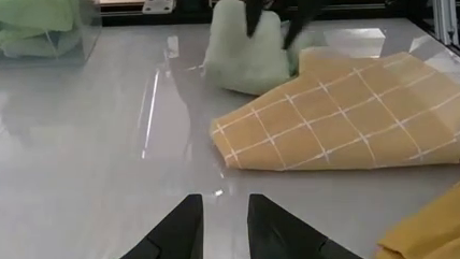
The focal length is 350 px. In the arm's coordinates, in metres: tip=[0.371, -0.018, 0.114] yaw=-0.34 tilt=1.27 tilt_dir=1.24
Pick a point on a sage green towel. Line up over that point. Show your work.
Sage green towel: at (247, 49)
Spot straight below the gripper: below the image
Offset right in the image ~ 0.045 m
Offset up in the image ~ 0.308 m
Image right, in the arm's axes = (cos(yaw), sin(yaw)) = (cos(-0.34), sin(-0.34)) = (0.943, -0.333)
Image up, in the arm's axes = (-sin(yaw), cos(yaw)) = (0.333, 0.943)
Move = offset right * image right + offset up * image up = 0.045 * (0.943, -0.333) + 0.308 * (0.333, 0.943) = (0.145, 0.275) m
Target = tip + move = (0.371, -0.018) + (0.145, 0.275) = (0.516, 0.257) m
Length of the move = sqrt(0.145**2 + 0.275**2) = 0.311 m
Lined up before the move (within 0.02 m)? 0.311 >= 0.02, so no
